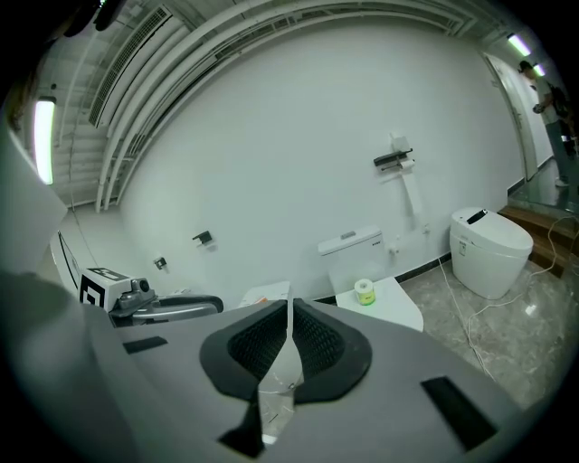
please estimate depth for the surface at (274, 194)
1031 mm
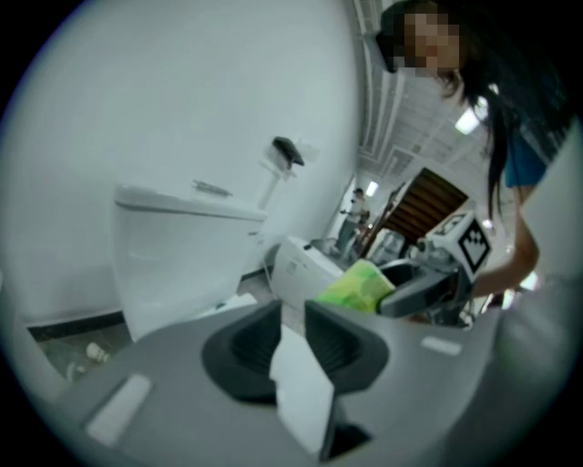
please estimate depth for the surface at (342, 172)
2249 mm
